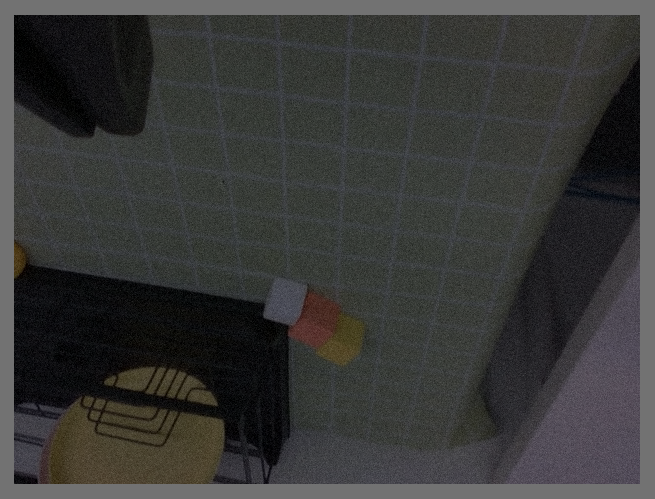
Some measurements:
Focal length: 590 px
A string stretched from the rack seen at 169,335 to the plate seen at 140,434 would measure 0.14 m.
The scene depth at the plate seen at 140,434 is 0.68 m.
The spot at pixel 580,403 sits 0.58 m from the camera.
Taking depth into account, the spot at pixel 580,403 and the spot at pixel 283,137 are 0.39 m apart.
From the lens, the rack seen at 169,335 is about 0.62 m away.
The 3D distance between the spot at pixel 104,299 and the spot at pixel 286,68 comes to 0.33 m.
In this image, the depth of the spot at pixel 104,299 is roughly 0.61 m.
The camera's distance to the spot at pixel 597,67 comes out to 0.37 m.
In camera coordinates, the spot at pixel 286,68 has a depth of 0.41 m.
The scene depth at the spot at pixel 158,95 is 0.45 m.
